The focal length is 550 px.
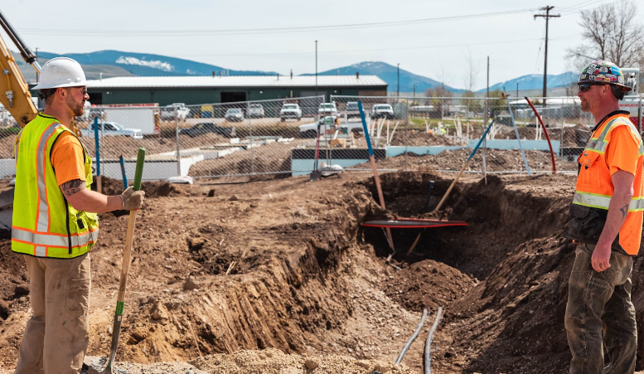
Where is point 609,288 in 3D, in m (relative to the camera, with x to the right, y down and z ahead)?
(1.90, 0.67, 3.63)

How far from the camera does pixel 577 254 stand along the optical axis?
150 inches

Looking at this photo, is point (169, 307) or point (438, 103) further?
point (438, 103)

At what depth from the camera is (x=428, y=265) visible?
10.1 metres

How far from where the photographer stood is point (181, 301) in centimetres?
593

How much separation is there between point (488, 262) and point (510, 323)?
12.3 feet

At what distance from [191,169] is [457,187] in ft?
28.2

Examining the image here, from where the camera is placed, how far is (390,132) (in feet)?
87.5

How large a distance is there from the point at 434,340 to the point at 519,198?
447 centimetres

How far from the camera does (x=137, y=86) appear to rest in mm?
55406

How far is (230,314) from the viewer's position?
621 centimetres

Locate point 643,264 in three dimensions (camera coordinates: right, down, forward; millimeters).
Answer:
(3358, 814, 5750)

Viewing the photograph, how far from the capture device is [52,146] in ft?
11.1

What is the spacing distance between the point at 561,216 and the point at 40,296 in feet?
25.9

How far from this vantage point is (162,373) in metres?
4.41

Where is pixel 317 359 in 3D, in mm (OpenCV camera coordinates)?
(-35, 1471, 4699)

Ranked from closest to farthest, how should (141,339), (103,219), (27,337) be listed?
(27,337), (141,339), (103,219)

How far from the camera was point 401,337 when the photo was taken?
780 cm

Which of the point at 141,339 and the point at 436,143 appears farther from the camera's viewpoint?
the point at 436,143

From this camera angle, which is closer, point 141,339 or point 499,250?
point 141,339

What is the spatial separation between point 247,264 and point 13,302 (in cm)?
286

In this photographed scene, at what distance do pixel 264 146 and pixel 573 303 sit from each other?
18.7m

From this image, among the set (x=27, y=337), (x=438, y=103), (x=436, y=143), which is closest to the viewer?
(x=27, y=337)
